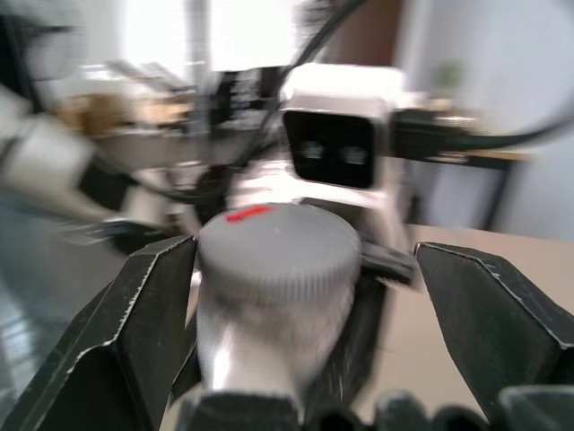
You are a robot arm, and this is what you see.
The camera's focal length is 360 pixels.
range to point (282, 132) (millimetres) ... 134
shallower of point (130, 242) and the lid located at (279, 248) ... lid located at (279, 248)
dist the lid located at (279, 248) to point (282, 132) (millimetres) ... 53
